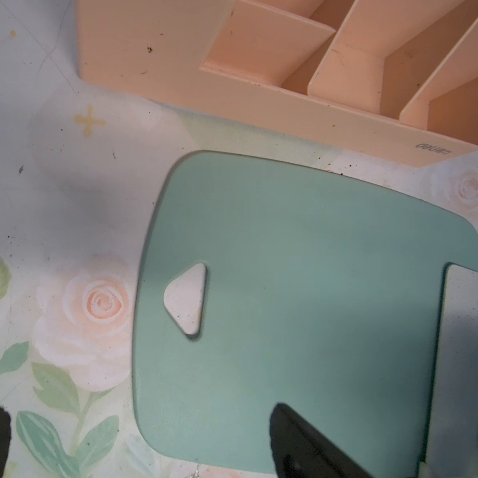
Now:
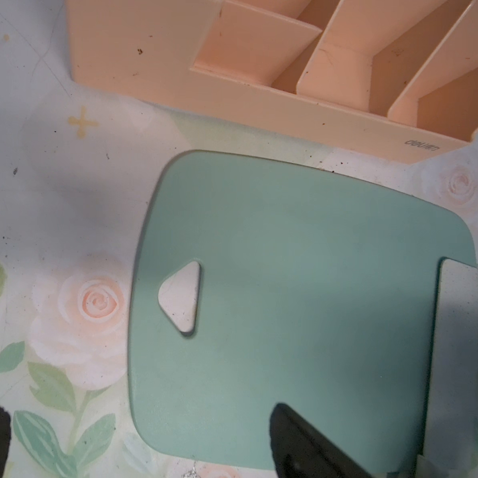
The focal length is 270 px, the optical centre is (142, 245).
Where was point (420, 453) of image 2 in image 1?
[423, 460]
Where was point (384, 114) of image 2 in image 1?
[396, 116]
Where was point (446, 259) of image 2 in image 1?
[451, 265]
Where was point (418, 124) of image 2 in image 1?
[429, 128]
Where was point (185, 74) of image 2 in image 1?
[195, 73]
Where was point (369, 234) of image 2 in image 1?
[377, 238]
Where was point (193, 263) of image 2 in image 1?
[199, 265]
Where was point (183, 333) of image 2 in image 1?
[188, 335]
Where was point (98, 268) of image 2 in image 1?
[103, 269]
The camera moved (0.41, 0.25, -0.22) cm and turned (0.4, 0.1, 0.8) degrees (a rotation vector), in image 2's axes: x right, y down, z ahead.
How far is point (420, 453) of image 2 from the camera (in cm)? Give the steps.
Same point in image 1: (423, 460)
Lens distortion: small, but non-square pixels can throw off triangulation
Depth by eye ≈ 25.7 cm
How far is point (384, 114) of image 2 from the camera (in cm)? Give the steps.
Same point in image 1: (396, 116)
Lens distortion: small, but non-square pixels can throw off triangulation
Depth by eye ≈ 21.3 cm
